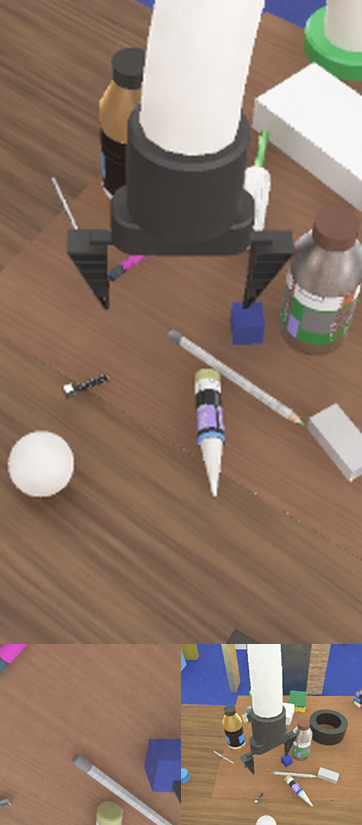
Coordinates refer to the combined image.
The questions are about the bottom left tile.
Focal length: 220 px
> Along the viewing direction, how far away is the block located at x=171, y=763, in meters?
0.122 m
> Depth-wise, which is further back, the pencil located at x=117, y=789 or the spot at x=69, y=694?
the pencil located at x=117, y=789
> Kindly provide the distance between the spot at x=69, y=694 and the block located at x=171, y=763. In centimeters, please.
6.7 cm
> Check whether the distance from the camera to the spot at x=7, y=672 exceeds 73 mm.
yes
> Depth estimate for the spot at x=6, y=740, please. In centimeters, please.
14.0 cm
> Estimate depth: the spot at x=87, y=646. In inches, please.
4.4 in
